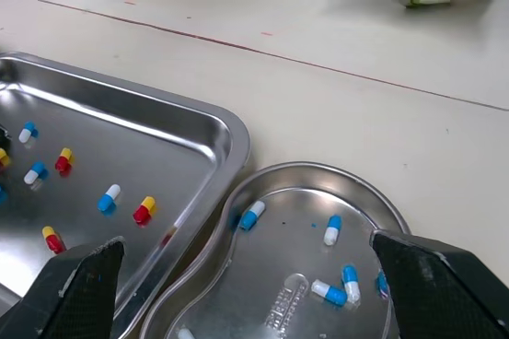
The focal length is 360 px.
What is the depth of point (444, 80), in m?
0.287
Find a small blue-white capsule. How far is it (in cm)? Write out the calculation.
Pixel: (249, 218)
Edge pixels: (242, 228), (262, 202)
Apparent size = sqrt((262 - 242)^2 + (228 - 202)^2) = 33 px
Physical size ≈ 2.2 cm
Depth = focal length * physical size / apparent size = 360 * 2.2 / 33 = 24.0 cm
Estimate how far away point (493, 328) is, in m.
0.059
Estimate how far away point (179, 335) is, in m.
0.189
